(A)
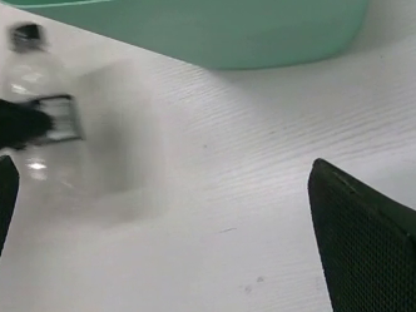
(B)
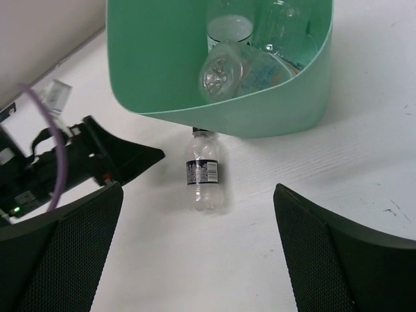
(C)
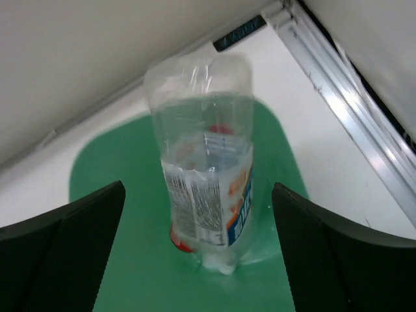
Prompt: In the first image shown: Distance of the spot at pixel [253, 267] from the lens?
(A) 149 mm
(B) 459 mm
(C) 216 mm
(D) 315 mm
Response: (B) 459 mm

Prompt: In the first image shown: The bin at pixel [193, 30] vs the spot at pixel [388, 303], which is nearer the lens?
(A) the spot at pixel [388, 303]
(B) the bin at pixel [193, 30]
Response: (A) the spot at pixel [388, 303]

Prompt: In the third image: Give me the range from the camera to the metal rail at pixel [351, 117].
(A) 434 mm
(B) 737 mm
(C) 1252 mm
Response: (A) 434 mm

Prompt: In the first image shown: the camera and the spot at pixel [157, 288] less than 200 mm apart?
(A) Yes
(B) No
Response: (B) No

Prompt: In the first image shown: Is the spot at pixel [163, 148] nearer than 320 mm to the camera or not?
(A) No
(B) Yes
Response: (A) No

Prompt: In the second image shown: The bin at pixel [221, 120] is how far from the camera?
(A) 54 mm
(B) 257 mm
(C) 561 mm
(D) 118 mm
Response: (B) 257 mm

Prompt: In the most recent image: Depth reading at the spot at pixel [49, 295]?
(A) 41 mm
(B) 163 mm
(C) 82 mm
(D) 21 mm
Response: (C) 82 mm

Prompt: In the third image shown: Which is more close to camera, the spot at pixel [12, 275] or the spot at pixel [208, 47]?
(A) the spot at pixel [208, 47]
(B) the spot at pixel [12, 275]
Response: (B) the spot at pixel [12, 275]

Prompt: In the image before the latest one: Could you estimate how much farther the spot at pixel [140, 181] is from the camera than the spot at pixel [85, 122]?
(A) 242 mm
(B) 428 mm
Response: (A) 242 mm

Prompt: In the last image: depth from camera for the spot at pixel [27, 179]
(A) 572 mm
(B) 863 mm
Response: (A) 572 mm

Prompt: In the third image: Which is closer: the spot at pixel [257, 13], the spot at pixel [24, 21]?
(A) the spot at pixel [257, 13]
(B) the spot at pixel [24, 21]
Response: (B) the spot at pixel [24, 21]

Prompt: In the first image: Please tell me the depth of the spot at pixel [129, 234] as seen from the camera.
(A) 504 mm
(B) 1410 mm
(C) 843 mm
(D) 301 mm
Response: (A) 504 mm

